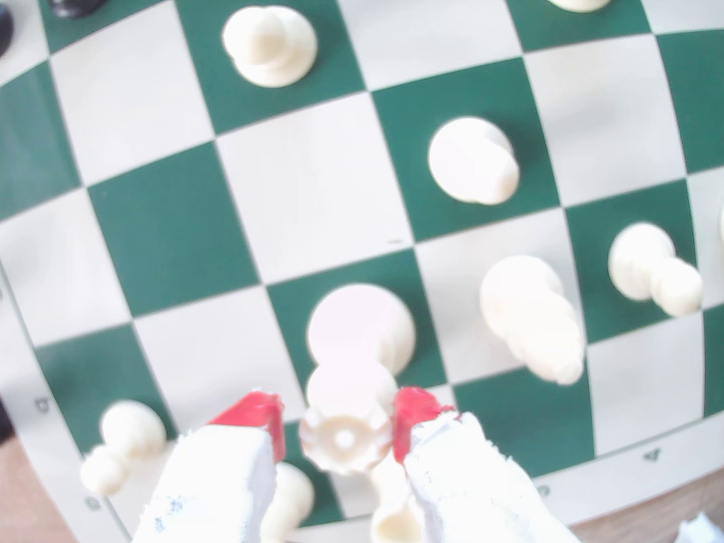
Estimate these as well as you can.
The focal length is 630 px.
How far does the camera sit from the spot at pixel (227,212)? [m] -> Maybe 0.15 meters.
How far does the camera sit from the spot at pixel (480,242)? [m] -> Maybe 0.15 meters.
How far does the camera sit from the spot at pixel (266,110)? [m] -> Maybe 0.14 meters.
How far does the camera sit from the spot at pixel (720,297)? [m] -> Maybe 0.15 meters.
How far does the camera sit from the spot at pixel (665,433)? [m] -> Maybe 0.16 meters.
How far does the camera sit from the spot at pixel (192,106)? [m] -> Maybe 0.14 meters.
